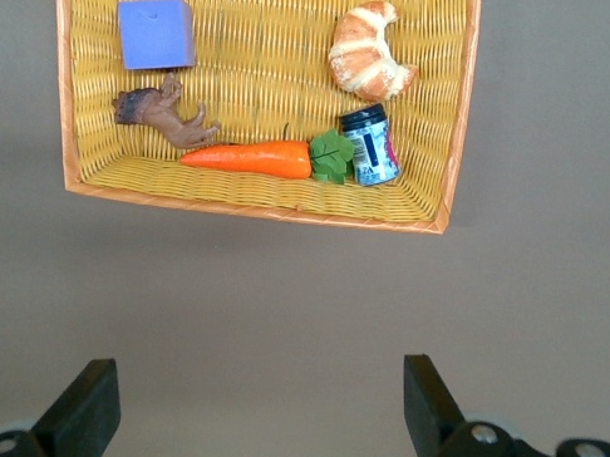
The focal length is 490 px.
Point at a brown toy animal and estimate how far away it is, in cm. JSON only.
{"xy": [161, 113], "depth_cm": 50.1}
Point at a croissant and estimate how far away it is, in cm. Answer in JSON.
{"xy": [369, 49], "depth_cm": 47.3}
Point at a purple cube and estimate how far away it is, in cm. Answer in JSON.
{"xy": [156, 34], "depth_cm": 45.4}
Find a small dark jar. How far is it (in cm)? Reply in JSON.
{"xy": [369, 146], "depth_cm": 49.2}
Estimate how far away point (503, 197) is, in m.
0.548
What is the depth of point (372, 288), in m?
0.569
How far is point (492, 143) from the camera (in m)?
0.536
